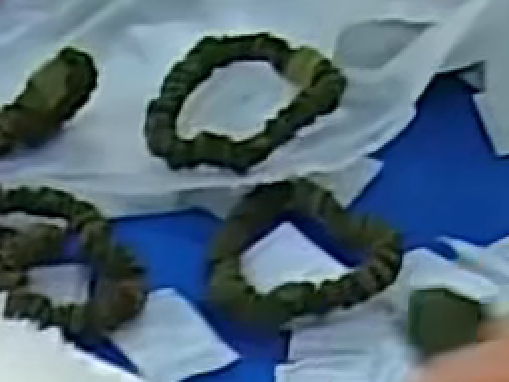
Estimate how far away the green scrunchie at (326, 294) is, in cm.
50.1
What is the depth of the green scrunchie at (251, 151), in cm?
54.5
